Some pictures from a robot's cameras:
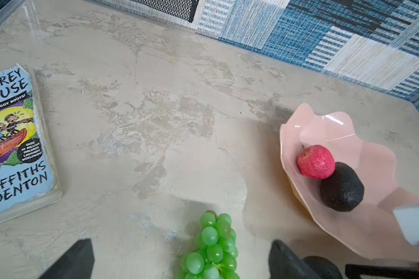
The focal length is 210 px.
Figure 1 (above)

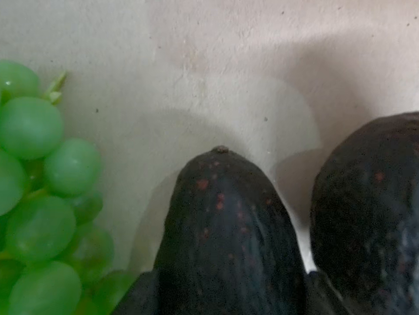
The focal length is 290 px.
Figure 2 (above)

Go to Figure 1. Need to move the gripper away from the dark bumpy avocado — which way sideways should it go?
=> left
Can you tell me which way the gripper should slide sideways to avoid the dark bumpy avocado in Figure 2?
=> left
